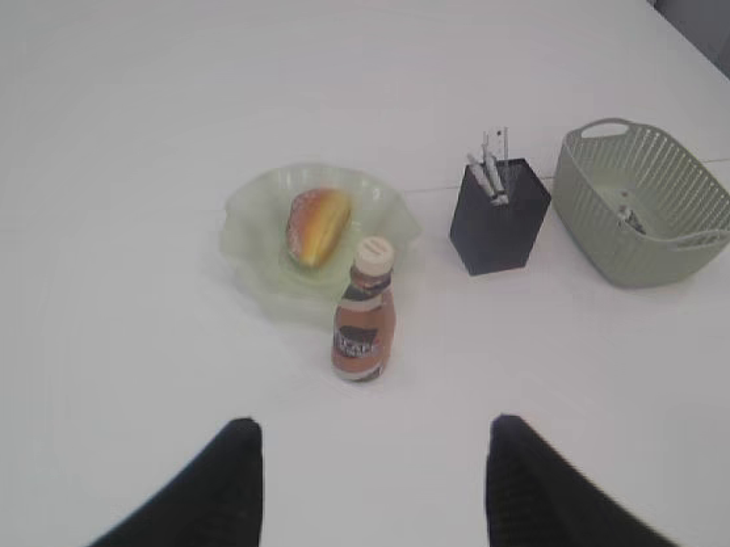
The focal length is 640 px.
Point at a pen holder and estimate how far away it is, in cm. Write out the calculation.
Position in the image: (491, 236)
Edge pixels: (452, 225), (546, 208)
Span in pixels = sqrt((546 - 452)^2 + (225 - 208)^2) = 96 px
Physical span: about 11.2 cm
Distance = focal length * physical span / span in pixels = 640 * 11.2 / 96 = 74.7 cm
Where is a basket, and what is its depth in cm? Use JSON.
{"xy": [644, 209], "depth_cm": 84.6}
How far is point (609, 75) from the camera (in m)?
1.065
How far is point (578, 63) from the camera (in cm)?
108.1
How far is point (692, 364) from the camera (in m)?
0.687
